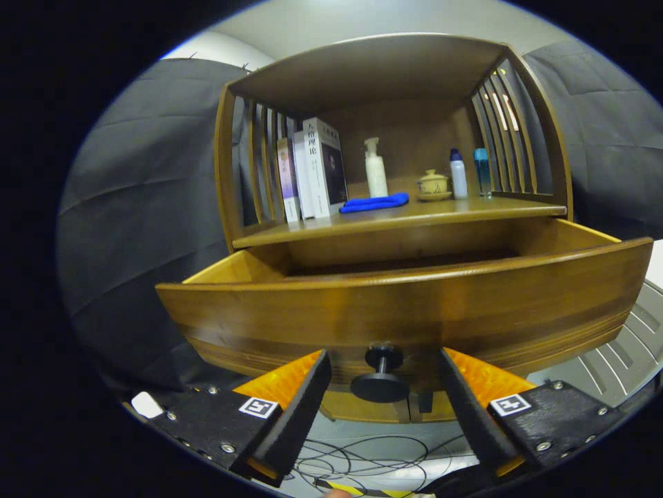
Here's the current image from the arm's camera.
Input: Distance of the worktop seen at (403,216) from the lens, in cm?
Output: approx. 29.4 cm
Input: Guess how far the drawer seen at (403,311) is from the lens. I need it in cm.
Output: approx. 12.9 cm
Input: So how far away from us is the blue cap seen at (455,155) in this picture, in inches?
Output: approx. 16.5 in
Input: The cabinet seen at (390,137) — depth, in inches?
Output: approx. 21.9 in
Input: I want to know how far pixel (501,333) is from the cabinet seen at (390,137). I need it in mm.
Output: approx. 621 mm
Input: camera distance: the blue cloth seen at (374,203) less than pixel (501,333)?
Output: nope
